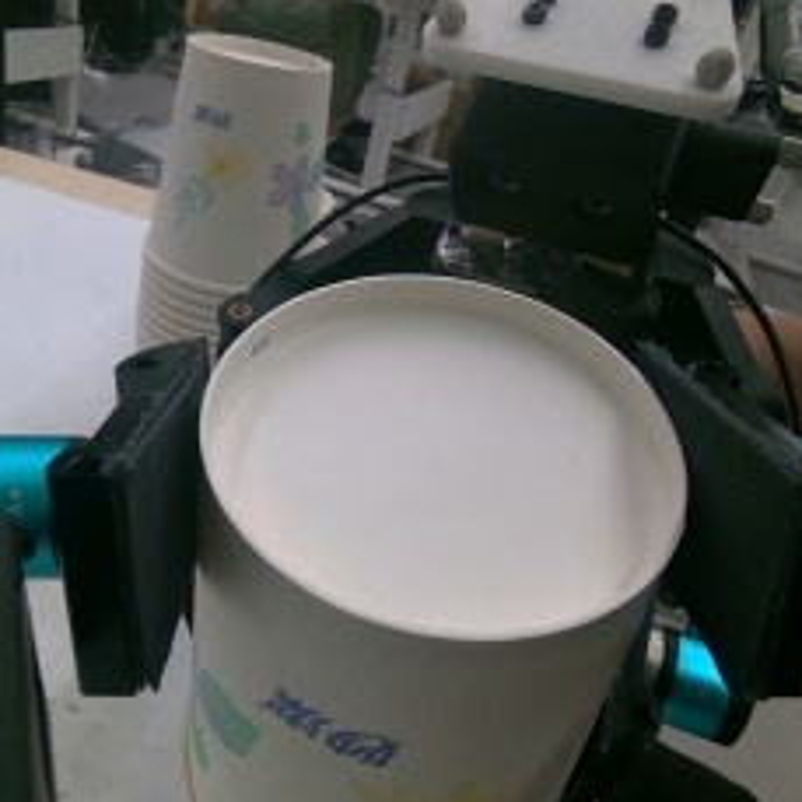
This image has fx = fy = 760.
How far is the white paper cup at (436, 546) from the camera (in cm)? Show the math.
Physical size ≈ 4.8 cm
Edge pixels: (200, 538), (666, 554)
Size in the image = √((666 - 200)² + (554 - 538)²) = 466 px
Distance from the camera = focal length · physical size / size in the image = 760 · 4.8 / 466 = 7.8 cm
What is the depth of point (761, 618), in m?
0.07
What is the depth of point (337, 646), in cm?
7.1
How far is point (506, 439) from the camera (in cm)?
8.6
